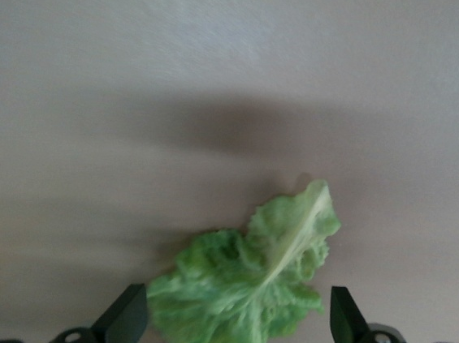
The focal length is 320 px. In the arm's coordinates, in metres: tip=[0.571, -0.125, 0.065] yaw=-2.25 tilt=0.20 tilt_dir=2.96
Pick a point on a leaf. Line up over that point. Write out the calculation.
Leaf: at (252, 288)
Going straight down, the gripper lands at: (237, 235)
Error right in the picture ≈ 0.009 m
Error up in the picture ≈ -0.034 m
Picture right, in the arm's axes = (cos(yaw), sin(yaw)) = (cos(-2.25), sin(-2.25)) = (-0.628, -0.778)
Picture up, in the arm's axes = (-sin(yaw), cos(yaw)) = (0.778, -0.628)
Move = error right × picture right + error up × picture up = 0.009 × (-0.628, -0.778) + (-0.034) × (0.778, -0.628) = (-0.032, 0.014) m
Goal = tip + move = (0.571, -0.125) + (-0.032, 0.014) = (0.539, -0.111) m
Distance to move = √((-0.032)² + 0.014²) = 0.035 m
Lined up before moving (within 0.02 m)? 0.035 ≥ 0.02, so no
